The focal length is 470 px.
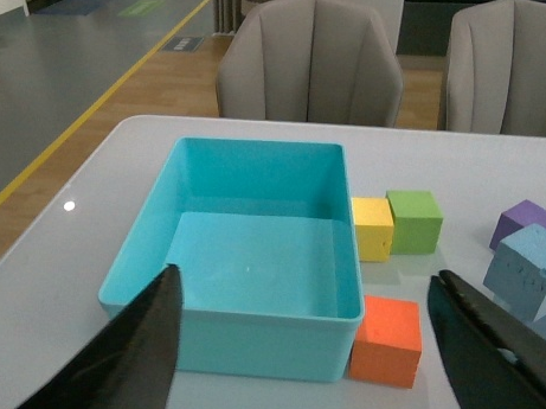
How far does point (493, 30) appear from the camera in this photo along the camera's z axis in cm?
100.1

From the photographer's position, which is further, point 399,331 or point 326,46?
point 326,46

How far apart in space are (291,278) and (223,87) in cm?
54.5

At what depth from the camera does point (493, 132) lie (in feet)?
3.510

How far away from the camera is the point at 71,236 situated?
2.163 feet

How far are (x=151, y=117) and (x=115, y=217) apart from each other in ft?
1.236

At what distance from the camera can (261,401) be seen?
457 millimetres

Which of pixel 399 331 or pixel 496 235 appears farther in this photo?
pixel 496 235

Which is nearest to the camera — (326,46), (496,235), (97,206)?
(496,235)

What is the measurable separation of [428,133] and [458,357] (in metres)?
0.947

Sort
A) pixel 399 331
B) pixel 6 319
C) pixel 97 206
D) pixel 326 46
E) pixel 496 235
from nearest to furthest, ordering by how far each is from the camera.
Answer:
pixel 399 331 < pixel 6 319 < pixel 496 235 < pixel 97 206 < pixel 326 46

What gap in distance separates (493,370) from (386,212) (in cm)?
53.7

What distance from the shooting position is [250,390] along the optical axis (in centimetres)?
46.6

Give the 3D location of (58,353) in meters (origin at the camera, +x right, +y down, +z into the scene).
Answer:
(-0.228, 0.159, 0.500)

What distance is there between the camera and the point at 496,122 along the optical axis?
1.064 metres

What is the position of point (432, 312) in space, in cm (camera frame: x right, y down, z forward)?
(3.4, 2.3, 10.2)

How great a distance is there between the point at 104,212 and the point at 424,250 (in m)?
0.463

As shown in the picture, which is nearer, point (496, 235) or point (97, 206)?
point (496, 235)

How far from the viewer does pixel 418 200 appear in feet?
2.044

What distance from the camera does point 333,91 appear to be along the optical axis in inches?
40.81

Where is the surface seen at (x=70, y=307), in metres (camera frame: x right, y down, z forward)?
(-0.238, 0.121, 0.552)

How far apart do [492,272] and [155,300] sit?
47.7 cm

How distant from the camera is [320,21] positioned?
98.9 cm
